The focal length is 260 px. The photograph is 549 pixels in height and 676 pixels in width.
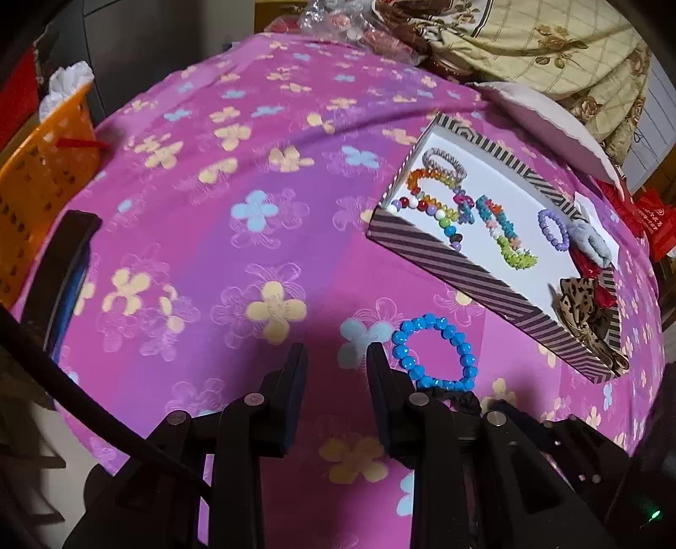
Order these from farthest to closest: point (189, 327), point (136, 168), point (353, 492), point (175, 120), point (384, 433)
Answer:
1. point (175, 120)
2. point (136, 168)
3. point (189, 327)
4. point (353, 492)
5. point (384, 433)

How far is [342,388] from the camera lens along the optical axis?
0.505ft

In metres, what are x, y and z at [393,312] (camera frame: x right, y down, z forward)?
(0.040, 0.021, 0.181)

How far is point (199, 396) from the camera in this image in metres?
0.137

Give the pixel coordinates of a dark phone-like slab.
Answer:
(63, 273)

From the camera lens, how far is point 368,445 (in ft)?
0.458

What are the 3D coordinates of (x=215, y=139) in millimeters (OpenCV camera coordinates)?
(-129, -152, 221)

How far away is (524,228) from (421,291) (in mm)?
185

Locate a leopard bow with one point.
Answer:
(587, 313)

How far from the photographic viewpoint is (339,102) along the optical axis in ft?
0.996

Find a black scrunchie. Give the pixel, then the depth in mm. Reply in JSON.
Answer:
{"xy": [454, 396], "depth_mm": 155}

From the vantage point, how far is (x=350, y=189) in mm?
226

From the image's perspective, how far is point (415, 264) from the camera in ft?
0.662

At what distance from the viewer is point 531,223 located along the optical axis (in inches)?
10.11

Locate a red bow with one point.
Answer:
(589, 269)

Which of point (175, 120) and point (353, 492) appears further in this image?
point (175, 120)

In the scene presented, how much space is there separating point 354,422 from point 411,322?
7.8cm

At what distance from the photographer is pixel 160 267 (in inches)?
6.61

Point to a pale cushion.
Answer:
(546, 122)

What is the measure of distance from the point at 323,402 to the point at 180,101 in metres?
0.455

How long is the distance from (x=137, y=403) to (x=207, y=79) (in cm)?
49.6

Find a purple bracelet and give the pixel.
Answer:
(554,228)
